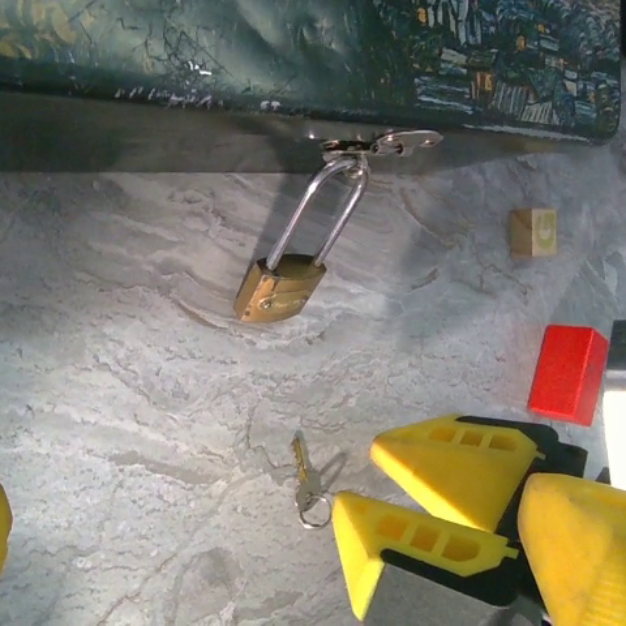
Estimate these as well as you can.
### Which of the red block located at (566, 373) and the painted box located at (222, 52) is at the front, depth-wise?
The painted box

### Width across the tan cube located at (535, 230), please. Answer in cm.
3.2 cm

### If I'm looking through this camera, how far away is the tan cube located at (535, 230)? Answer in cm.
30.7 cm

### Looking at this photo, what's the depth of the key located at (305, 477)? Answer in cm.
22.9 cm

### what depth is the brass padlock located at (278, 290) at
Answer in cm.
18.7 cm

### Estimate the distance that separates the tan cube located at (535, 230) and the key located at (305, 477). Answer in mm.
208 mm

